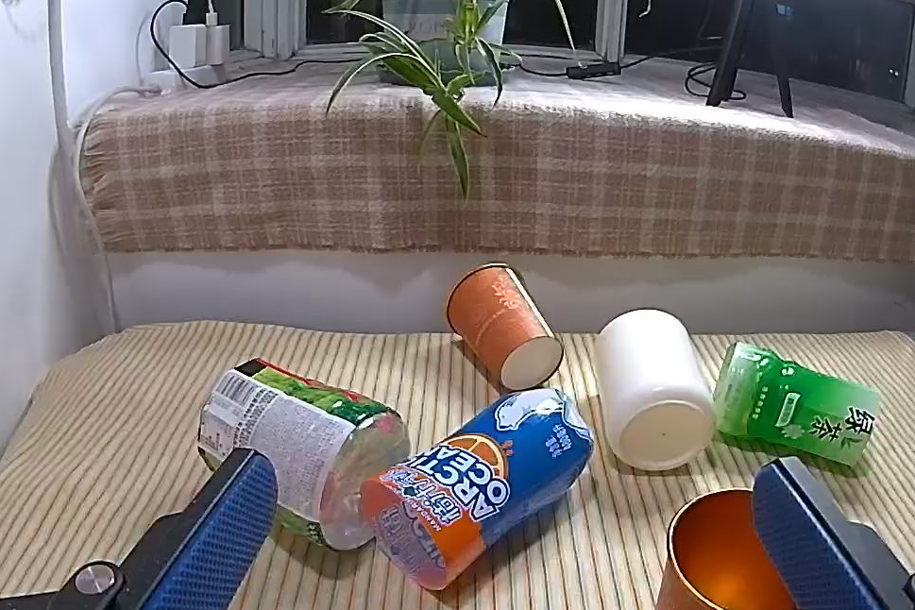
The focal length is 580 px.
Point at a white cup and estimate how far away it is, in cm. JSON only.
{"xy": [656, 398], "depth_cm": 32.9}
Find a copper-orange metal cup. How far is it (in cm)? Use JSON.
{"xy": [720, 568], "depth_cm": 23.7}
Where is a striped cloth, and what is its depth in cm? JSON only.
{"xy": [609, 167], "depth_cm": 48.5}
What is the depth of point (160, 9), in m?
0.54
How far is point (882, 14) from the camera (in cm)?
115.2
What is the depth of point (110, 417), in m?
0.35
